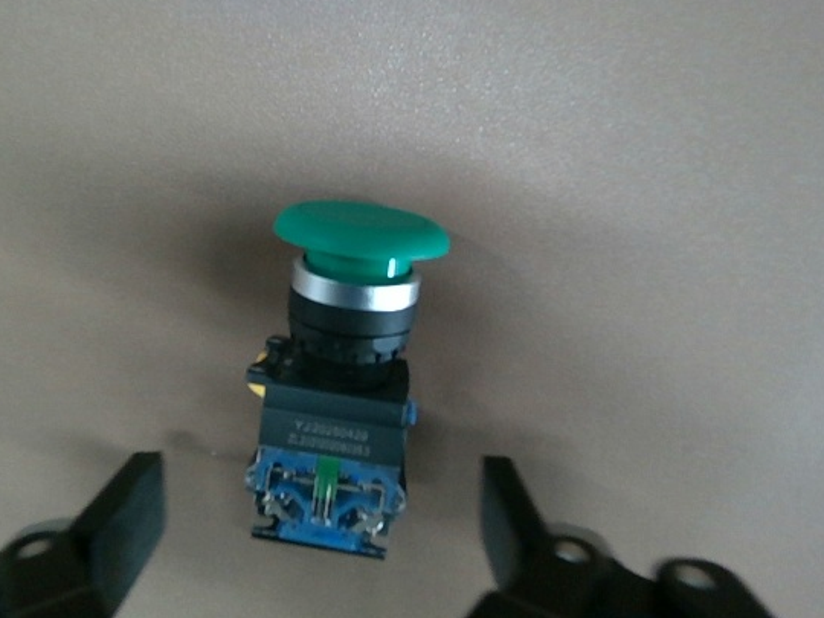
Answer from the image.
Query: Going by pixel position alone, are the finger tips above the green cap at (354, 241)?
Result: No.
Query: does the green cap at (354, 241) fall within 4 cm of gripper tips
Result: No.
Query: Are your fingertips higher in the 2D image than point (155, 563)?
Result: Yes.
